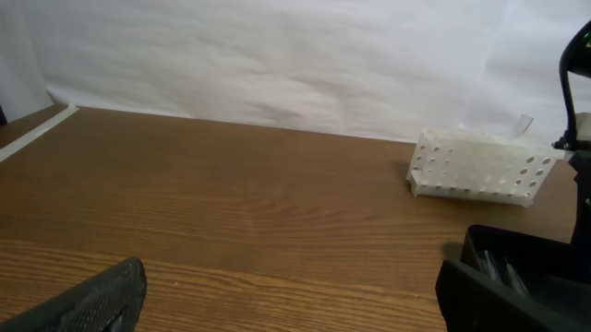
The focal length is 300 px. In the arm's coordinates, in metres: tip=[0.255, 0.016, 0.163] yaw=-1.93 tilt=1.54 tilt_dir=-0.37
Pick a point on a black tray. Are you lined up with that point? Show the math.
Black tray: pixel (536, 244)
Where the gripper would land if lowered vertically: below the image
Gap right in the image ~ 0.275 m
Gap up in the image ~ 0.196 m
Image right, in the arm's axes = (cos(yaw), sin(yaw)) = (cos(-1.93), sin(-1.93)) = (-0.352, -0.936)
Image up, in the arm's axes = (-sin(yaw), cos(yaw)) = (0.936, -0.352)
Move = gap right * image right + gap up * image up = 0.275 * (-0.352, -0.936) + 0.196 * (0.936, -0.352) = (0.087, -0.326) m
Target = tip + move = (0.255, 0.016) + (0.087, -0.326) = (0.342, -0.310) m
Length of the move = sqrt(0.087**2 + (-0.326)**2) = 0.337 m
Lined up (within 0.02 m)? 0.337 >= 0.02, so no
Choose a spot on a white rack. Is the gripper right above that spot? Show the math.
White rack: pixel (481, 166)
Where the gripper would land if lowered vertically: below the image
Gap right in the image ~ 0.272 m
Gap up in the image ~ 0.332 m
Image right, in the arm's axes = (cos(yaw), sin(yaw)) = (cos(-1.93), sin(-1.93)) = (-0.352, -0.936)
Image up, in the arm's axes = (-sin(yaw), cos(yaw)) = (0.936, -0.352)
Move = gap right * image right + gap up * image up = 0.272 * (-0.352, -0.936) + 0.332 * (0.936, -0.352) = (0.215, -0.371) m
Target = tip + move = (0.255, 0.016) + (0.215, -0.371) = (0.470, -0.355) m
Length of the move = sqrt(0.215**2 + (-0.371)**2) = 0.429 m
Lined up (within 0.02 m)? 0.429 >= 0.02, so no
